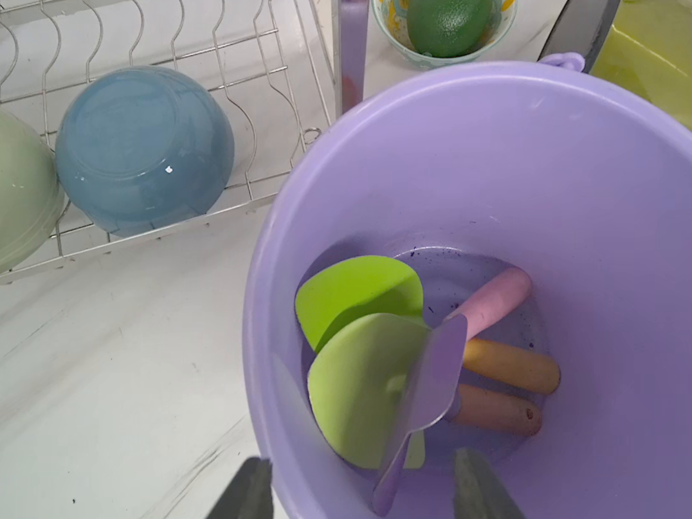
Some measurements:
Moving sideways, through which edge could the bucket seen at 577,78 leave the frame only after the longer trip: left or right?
left

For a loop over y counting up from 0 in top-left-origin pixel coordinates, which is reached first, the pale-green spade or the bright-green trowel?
the bright-green trowel

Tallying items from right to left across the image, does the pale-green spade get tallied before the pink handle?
no

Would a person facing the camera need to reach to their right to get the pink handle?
no

